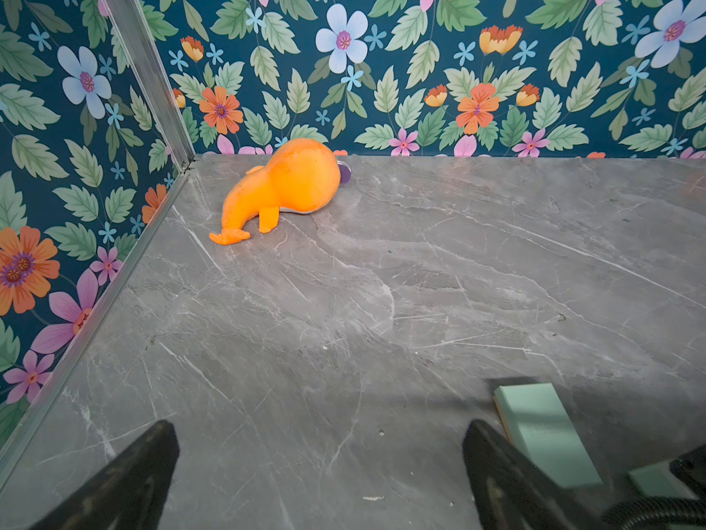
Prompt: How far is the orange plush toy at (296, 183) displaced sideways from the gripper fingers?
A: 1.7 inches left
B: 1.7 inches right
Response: A: 1.7 inches left

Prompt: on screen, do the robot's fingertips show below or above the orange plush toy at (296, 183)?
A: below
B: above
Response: A: below

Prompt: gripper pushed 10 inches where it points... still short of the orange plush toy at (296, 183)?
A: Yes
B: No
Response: A: Yes

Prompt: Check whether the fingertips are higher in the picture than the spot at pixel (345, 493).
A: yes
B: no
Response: A: yes

